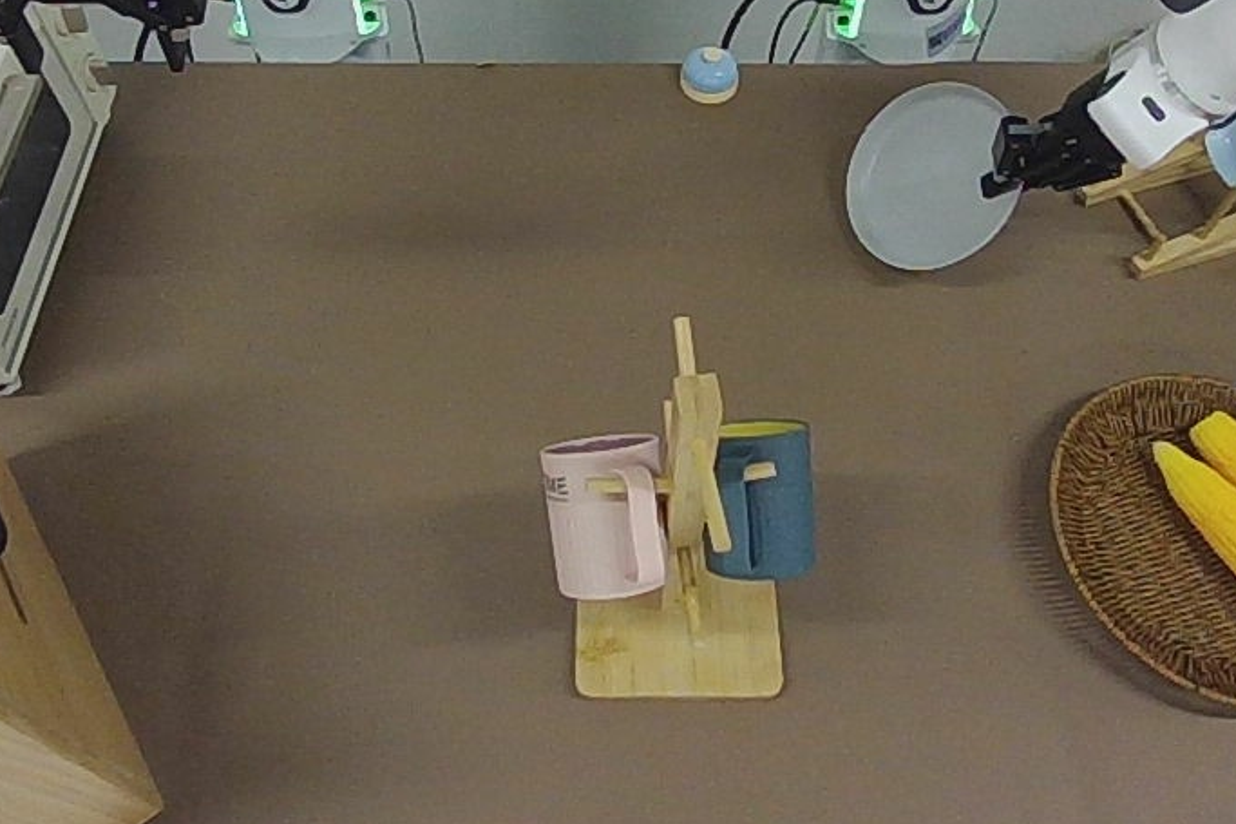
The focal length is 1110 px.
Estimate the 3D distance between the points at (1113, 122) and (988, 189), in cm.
20.2
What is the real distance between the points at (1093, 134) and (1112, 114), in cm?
7.5
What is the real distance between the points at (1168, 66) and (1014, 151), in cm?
15.3
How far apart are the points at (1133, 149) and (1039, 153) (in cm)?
13.1
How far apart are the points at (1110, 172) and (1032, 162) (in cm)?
7.2
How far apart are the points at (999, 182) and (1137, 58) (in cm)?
19.5
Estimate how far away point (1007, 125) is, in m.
0.960
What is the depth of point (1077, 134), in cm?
92.3
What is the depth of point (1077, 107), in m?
0.923
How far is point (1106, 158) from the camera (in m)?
0.924
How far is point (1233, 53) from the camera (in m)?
0.797
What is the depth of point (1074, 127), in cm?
92.4
